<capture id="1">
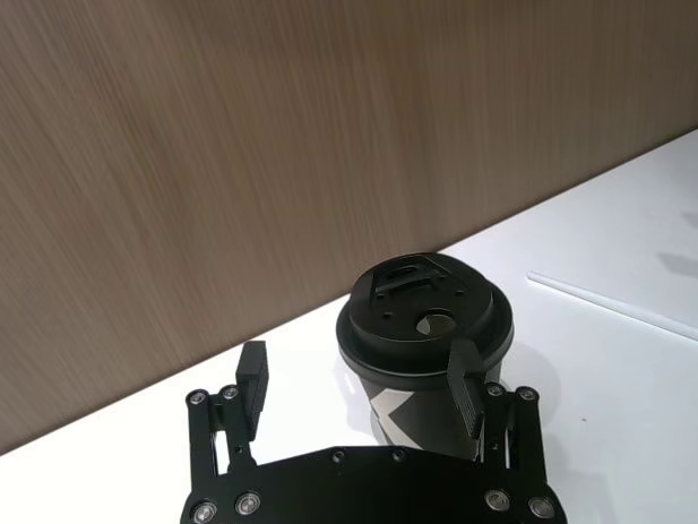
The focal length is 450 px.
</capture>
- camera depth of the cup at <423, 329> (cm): 20.5
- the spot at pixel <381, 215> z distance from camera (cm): 39.6
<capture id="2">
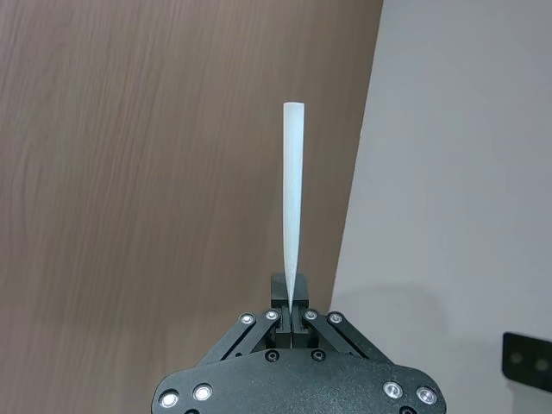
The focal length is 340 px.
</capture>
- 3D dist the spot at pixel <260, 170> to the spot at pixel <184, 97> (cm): 14.5
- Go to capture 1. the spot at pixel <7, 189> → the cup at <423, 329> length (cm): 26.5
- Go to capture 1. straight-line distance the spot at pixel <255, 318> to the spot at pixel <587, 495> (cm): 27.6
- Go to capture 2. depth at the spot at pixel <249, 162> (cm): 44.1
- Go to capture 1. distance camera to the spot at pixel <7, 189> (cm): 27.1
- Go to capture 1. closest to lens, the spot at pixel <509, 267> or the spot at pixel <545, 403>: spot at pixel <545, 403>
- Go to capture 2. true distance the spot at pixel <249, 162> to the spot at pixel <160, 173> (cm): 12.9
